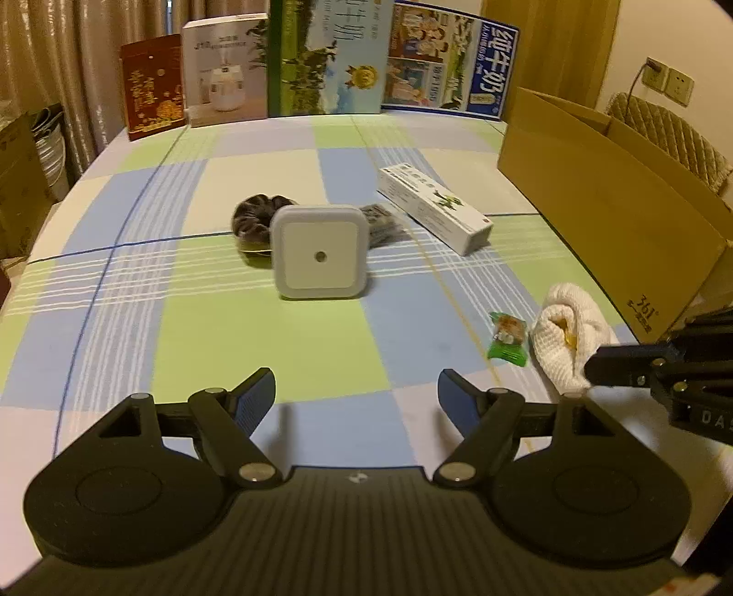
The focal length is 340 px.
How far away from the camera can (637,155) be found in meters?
0.360

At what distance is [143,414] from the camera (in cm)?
7.5

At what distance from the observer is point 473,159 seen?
45.8cm

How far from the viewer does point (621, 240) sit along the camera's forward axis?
0.806 ft

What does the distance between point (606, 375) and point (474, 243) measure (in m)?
0.171

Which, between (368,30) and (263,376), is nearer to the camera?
(263,376)

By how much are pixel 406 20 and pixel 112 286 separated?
60.4cm

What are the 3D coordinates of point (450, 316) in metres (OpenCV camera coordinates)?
(0.067, 0.019, 0.244)

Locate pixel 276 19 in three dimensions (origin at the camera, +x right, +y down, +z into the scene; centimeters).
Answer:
(-12.4, -41.0, 38.7)

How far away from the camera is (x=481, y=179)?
0.412 meters

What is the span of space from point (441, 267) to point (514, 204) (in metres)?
0.173

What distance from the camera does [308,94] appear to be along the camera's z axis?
0.501 m

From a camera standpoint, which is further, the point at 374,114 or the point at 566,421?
the point at 374,114

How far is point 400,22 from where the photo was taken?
18.41 inches

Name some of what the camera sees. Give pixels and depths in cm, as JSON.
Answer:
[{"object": "dark scrunchie", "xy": [257, 217], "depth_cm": 26.0}, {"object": "green candy", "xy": [507, 339], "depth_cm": 21.8}, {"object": "long white carton", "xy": [433, 206], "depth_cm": 30.2}, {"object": "dark packet", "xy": [383, 225], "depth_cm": 28.6}, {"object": "checked tablecloth", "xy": [257, 339], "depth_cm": 21.4}, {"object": "white square night light", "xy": [320, 251], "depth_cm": 22.5}]

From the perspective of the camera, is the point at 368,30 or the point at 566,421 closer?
the point at 566,421

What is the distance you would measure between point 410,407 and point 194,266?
0.198m

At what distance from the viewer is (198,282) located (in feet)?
0.808
